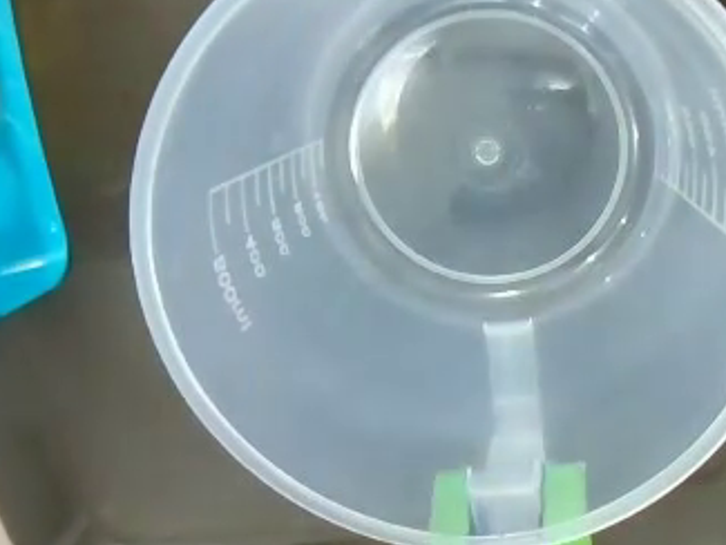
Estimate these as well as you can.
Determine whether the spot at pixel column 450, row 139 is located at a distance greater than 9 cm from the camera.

Yep

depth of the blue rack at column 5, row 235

23.7 cm

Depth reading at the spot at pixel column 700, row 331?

12.9 cm

